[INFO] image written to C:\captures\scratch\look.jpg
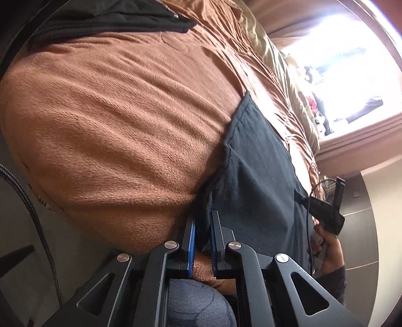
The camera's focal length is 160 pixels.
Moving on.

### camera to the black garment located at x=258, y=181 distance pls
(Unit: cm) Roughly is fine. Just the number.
19

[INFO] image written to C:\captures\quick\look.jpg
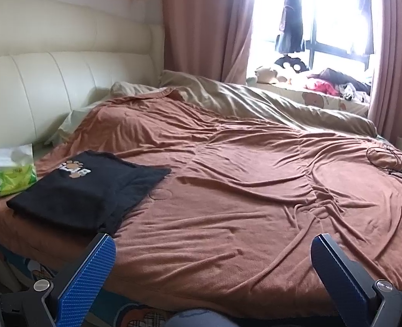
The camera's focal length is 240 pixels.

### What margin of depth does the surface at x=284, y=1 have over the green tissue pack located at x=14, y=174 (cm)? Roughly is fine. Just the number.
119

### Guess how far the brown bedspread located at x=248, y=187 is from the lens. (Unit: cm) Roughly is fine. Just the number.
62

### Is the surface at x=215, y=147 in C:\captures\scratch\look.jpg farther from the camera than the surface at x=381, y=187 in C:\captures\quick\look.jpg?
Nope.

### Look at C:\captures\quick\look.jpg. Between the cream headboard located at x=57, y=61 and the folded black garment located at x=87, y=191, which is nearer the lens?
folded black garment

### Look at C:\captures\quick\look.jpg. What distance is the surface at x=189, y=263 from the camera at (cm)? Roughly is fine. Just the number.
36

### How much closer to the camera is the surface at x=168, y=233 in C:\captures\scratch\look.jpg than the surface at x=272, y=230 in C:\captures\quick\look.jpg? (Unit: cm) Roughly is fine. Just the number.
35

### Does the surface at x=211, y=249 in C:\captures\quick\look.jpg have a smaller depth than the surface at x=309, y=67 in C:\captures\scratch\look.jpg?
Yep.

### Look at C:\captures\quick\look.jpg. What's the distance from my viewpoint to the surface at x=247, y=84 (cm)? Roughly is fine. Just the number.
177

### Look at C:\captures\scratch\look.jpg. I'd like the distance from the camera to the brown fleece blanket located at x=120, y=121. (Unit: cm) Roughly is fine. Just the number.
9

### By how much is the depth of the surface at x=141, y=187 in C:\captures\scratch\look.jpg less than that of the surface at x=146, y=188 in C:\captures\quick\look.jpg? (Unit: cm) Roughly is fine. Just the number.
44

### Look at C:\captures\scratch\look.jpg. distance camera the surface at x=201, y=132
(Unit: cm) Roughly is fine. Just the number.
15

